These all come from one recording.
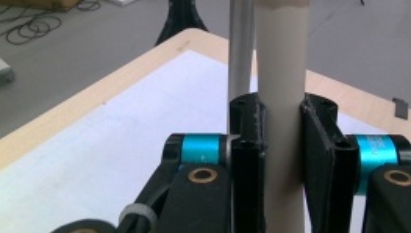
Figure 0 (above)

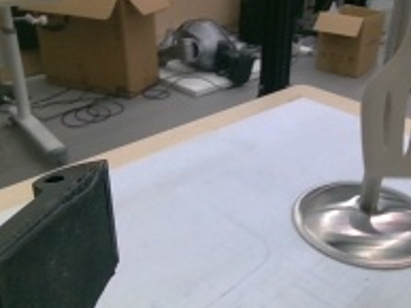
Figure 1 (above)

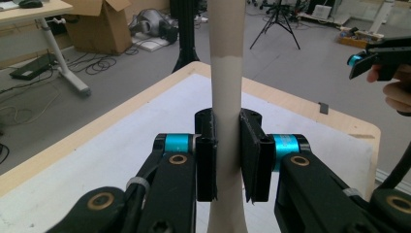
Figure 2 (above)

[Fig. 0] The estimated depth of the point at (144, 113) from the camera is 20.3 inches.
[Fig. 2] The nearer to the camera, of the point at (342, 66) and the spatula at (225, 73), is the spatula at (225, 73).
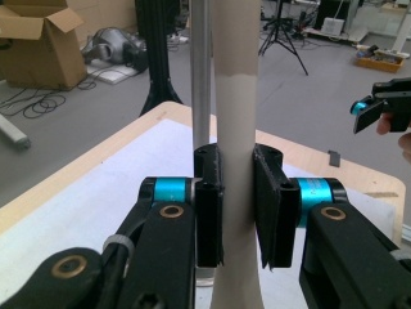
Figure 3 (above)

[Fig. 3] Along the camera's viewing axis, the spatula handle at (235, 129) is 3.6 inches out.
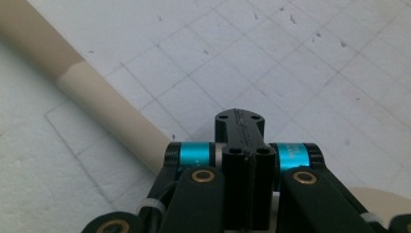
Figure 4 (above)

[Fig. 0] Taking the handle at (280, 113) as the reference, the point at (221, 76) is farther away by 19.5 inches.
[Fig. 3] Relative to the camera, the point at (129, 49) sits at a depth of 93.6 inches.
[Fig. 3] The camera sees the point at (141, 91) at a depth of 84.2 inches.
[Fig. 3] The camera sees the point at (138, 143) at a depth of 23.6 inches.
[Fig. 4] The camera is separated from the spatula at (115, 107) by 4.4 inches.
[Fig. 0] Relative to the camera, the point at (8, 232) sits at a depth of 15.1 inches.
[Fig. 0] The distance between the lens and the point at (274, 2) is 3.3 inches.
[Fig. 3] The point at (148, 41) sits 53.7 inches from the camera.
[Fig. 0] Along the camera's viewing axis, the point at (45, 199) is 16.2 inches out.
